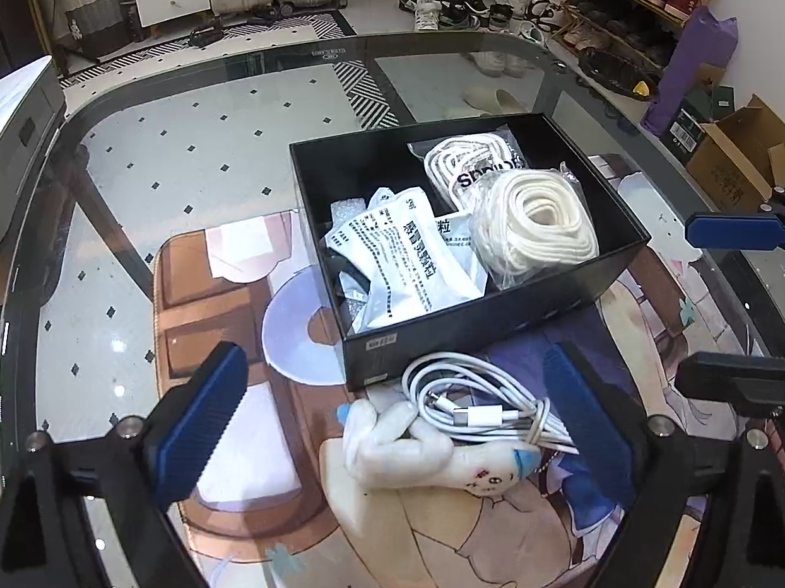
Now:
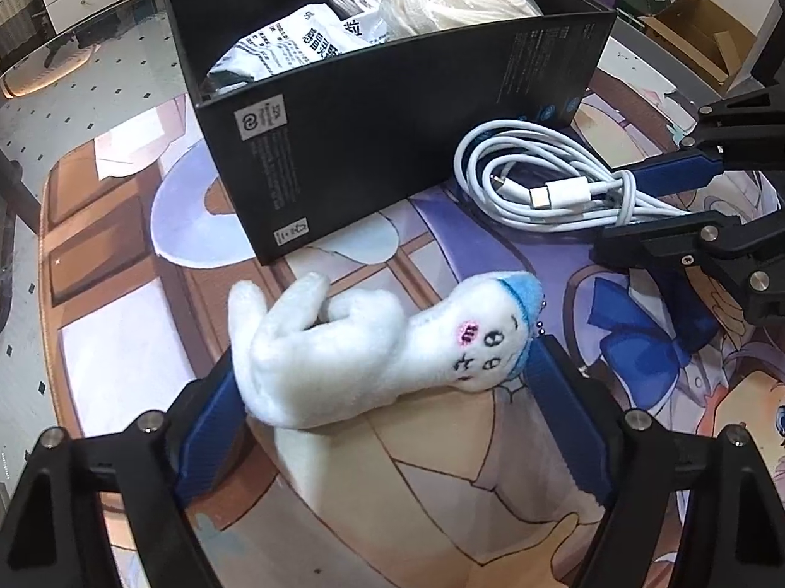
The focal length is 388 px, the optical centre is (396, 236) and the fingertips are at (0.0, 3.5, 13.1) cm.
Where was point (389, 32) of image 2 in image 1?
[472, 242]
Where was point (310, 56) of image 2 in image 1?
[410, 254]
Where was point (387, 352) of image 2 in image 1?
[439, 465]
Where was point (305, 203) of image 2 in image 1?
[391, 367]
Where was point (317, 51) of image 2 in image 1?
[414, 247]
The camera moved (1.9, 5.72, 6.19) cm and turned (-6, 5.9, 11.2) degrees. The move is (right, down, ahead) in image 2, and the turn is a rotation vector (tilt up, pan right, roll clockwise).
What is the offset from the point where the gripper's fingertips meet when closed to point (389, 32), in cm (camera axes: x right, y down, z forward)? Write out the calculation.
In image 1: (472, 242)
Lens distortion: too large to triangulate
Estimated depth ~ 13.4 cm
Right of the camera ~ -0.3 cm
Down from the camera ~ -7.8 cm
From the fingertips = (right, down, depth) - fingertips = (-0.3, -7.8, 13.4) - (0.0, 3.5, 13.1) = (-0.3, -11.3, 0.3) cm
Between the fingers? no
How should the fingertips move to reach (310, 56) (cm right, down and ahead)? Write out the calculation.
In image 1: (410, 254)
Lens distortion: too large to triangulate
Estimated depth ~ 13.8 cm
Right of the camera ~ -3.4 cm
Down from the camera ~ -7.1 cm
From the fingertips = (right, down, depth) - fingertips = (-3.4, -7.1, 13.8) - (0.0, 3.5, 13.1) = (-3.4, -10.6, 0.7) cm
Between the fingers? no
